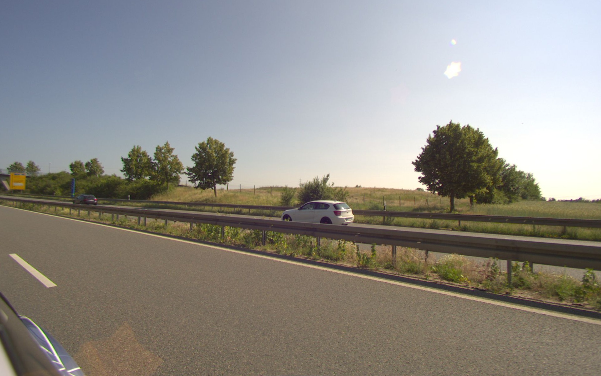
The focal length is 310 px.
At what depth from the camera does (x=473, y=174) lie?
2513cm

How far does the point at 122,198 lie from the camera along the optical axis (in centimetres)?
4972

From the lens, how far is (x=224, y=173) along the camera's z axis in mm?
37180

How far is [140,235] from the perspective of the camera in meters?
11.0

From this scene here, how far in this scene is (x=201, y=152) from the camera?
3824 centimetres

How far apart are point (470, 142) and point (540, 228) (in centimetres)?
1365

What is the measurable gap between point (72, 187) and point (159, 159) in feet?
121

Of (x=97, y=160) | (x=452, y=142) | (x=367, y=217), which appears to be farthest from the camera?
(x=97, y=160)

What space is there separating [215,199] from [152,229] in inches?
945

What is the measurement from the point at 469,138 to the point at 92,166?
85.6 meters

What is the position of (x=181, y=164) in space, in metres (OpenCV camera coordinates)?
(-18.47, -3.59, 50.51)

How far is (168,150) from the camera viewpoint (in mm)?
47649

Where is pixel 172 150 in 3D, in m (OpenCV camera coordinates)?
(-18.87, -5.36, 47.81)

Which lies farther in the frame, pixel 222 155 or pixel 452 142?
pixel 222 155

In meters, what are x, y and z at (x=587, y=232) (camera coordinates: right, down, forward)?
(11.74, 1.78, 12.56)

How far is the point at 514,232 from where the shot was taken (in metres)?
13.6

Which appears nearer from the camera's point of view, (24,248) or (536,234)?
(24,248)

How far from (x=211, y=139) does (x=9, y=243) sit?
29.7 meters

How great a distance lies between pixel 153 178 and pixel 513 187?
186 feet

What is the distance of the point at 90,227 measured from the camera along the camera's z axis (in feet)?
45.3

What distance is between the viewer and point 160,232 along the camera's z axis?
12.0 meters

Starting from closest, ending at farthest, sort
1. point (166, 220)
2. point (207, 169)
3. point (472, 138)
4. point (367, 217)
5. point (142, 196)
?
point (166, 220) → point (367, 217) → point (472, 138) → point (207, 169) → point (142, 196)

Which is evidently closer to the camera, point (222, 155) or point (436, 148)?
point (436, 148)
